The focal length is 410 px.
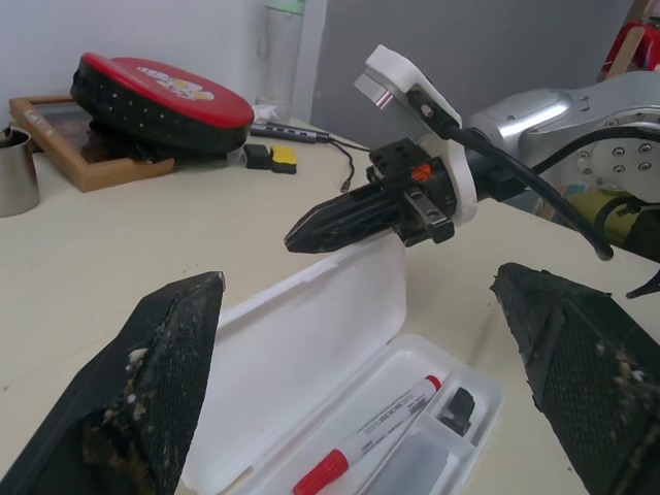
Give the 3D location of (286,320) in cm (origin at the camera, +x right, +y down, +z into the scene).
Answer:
(-2.5, 4.1, 23.8)

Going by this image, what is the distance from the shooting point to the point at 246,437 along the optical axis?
23.7 centimetres

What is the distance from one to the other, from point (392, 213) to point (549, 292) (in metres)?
0.169

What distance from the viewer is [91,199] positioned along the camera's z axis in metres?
0.457

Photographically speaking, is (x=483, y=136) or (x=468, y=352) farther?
(x=468, y=352)

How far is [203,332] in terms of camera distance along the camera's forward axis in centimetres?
8.7

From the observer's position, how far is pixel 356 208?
0.802 feet

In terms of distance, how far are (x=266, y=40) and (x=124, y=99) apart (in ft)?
1.171

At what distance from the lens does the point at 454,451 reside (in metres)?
0.263

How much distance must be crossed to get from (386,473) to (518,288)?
7.69 inches

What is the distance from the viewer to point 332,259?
9.82 inches

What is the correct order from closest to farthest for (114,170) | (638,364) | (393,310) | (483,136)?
(638,364), (483,136), (393,310), (114,170)

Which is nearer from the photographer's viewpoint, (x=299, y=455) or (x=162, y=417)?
(x=162, y=417)

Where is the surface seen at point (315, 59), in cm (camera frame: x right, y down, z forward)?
(-3.1, -41.6, 88.2)

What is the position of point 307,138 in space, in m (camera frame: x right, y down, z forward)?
(-0.038, -0.199, 0.728)

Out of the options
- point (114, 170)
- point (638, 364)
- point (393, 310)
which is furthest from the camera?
point (114, 170)

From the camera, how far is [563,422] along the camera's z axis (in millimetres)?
76

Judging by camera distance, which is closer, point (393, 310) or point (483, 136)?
point (483, 136)

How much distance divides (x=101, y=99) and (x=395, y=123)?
0.405 m

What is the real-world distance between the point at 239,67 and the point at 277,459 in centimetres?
72.6

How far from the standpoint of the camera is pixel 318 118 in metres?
0.939

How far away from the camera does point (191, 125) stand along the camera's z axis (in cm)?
50.6
